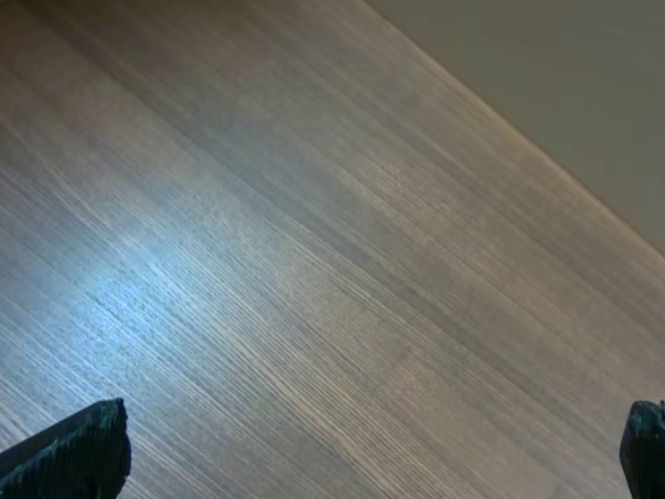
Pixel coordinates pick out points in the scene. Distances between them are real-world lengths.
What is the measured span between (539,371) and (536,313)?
0.055 metres

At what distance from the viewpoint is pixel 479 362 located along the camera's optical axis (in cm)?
43.5

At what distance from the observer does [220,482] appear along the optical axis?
0.360 m

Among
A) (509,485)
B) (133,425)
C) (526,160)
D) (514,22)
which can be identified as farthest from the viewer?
(526,160)

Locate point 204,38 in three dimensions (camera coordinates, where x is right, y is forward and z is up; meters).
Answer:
(-0.124, 0.514, 0.207)

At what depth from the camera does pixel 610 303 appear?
0.489 metres

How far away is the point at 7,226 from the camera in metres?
0.401

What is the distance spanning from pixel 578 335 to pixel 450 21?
13.47 inches

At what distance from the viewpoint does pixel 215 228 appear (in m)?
0.435

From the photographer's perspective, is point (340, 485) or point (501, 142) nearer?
point (340, 485)

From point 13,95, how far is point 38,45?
58 millimetres

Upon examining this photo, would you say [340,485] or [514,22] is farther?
[514,22]

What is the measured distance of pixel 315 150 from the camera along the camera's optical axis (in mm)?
488

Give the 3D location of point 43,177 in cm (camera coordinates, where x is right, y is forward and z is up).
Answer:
(-22.6, 42.2, 5.7)

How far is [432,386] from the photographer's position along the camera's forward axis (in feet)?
1.372

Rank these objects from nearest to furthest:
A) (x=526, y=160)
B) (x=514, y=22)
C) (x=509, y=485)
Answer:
1. (x=509, y=485)
2. (x=514, y=22)
3. (x=526, y=160)

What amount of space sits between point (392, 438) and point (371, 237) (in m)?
0.171

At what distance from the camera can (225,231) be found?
436 mm

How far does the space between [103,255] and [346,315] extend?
0.194 metres

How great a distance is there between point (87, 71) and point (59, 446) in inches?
18.38

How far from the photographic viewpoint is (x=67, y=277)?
395 mm

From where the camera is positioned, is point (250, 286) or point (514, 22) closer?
point (250, 286)

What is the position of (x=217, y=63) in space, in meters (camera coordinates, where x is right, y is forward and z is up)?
(-0.110, 0.505, 0.179)
